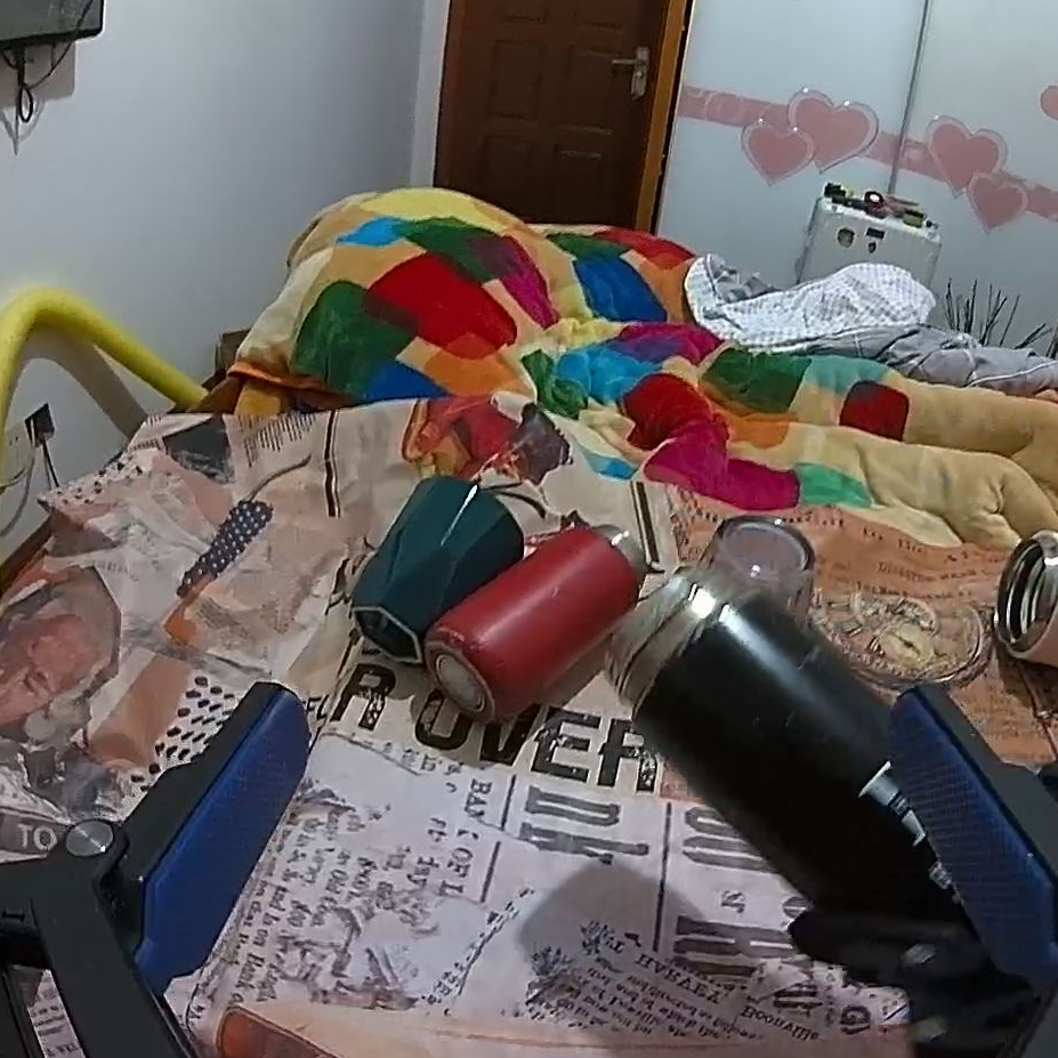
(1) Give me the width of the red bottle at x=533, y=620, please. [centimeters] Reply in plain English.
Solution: The physical width of the red bottle at x=533, y=620 comes out to 5.6 centimetres.
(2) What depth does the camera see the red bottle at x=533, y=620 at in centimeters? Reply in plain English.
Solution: The camera's distance to the red bottle at x=533, y=620 comes out to 32.8 centimetres.
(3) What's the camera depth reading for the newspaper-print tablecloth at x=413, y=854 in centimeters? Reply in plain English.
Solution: The camera's distance to the newspaper-print tablecloth at x=413, y=854 comes out to 27.1 centimetres.
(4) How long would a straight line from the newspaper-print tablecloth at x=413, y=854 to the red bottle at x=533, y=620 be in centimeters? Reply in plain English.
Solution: Taking depth into account, the newspaper-print tablecloth at x=413, y=854 and the red bottle at x=533, y=620 are 12.4 centimetres apart.
